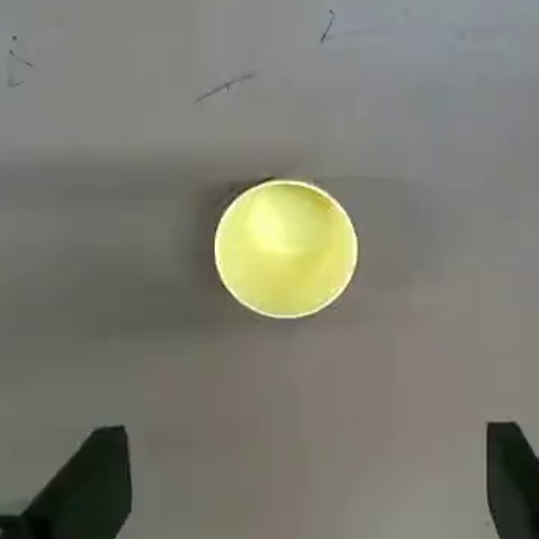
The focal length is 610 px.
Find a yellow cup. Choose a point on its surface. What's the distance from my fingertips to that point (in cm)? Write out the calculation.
Where the fingertips would meet: at (313, 427), depth ≈ 15.6 cm
Yellow cup: at (285, 248), depth ≈ 38.2 cm
Forward = object depth − fingertip depth = 38.2 − 15.6 = 22.6 cm
Right of the fingertips ≈ -3.0 cm
Down from the fingertips ≈ -3.3 cm
Straight-line distance = √(forward² + right² + down²) = √(22.6² + (-3.0)² + (-3.3)²) = 23.0 cm
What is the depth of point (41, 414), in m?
0.427
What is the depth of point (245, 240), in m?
0.366
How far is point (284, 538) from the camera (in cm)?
45.7
